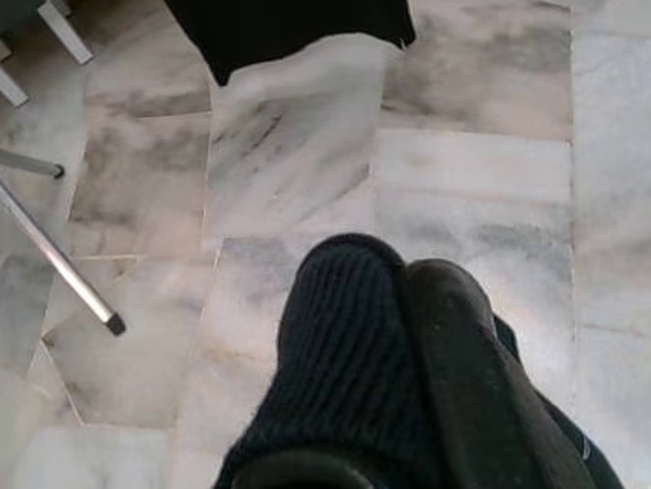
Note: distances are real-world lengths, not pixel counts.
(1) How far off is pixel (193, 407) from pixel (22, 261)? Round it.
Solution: 51 cm
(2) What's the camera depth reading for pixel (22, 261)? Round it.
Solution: 116 cm
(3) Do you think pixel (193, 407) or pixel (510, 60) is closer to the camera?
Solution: pixel (193, 407)
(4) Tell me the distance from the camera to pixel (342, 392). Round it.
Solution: 7 cm
